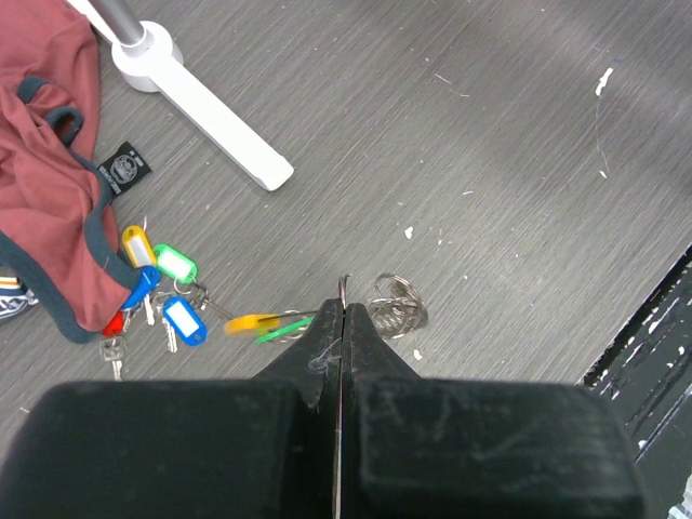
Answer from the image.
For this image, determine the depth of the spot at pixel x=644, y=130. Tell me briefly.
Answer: It's about 15.2 inches away.
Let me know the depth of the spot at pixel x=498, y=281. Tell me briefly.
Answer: I'd estimate 14.5 inches.
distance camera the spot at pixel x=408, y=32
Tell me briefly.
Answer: Its depth is about 16.1 inches.
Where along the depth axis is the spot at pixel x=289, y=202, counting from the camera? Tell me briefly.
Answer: I'd say 15.2 inches.
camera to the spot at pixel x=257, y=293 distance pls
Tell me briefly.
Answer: Depth: 14.7 inches.
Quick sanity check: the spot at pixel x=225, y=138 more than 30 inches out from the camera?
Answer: Nope
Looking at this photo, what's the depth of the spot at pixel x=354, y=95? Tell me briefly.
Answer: It's 15.7 inches away.
